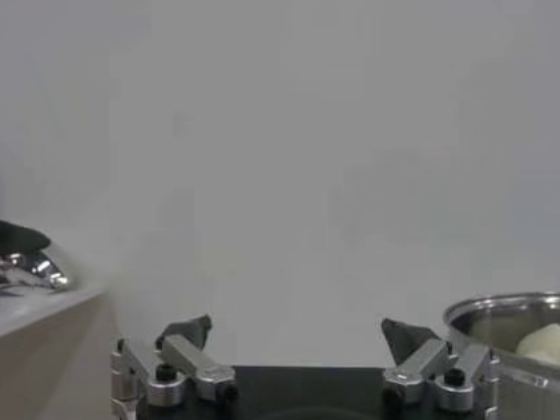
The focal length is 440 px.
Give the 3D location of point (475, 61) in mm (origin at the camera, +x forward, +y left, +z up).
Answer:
(686, -306, 232)

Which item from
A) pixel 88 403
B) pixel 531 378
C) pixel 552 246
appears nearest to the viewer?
pixel 531 378

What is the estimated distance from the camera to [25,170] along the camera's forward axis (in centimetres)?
77.2

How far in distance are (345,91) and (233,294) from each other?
38.0 centimetres

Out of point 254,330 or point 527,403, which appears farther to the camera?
point 254,330

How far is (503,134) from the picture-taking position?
0.682 metres

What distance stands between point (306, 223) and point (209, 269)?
0.590 feet

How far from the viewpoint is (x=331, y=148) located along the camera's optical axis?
2.329 ft

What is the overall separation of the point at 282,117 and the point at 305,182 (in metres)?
0.113

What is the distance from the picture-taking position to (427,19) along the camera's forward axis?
69.3cm

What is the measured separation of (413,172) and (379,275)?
17.4 centimetres

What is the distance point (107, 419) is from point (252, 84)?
0.631 m

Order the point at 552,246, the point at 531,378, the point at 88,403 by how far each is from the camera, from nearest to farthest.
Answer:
the point at 531,378
the point at 552,246
the point at 88,403

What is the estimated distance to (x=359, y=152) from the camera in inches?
27.76

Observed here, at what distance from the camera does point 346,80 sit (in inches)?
27.82

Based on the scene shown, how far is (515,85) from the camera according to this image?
0.680 meters

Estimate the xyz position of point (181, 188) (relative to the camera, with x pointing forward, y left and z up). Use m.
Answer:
(0.738, 0.166, 0.037)

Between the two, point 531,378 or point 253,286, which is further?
point 253,286

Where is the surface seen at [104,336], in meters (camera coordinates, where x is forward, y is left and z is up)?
(0.757, 0.307, -0.221)

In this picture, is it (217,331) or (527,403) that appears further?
(217,331)

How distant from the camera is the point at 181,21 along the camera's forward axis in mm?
738

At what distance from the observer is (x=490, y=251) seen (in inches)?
27.01

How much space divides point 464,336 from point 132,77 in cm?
65.4
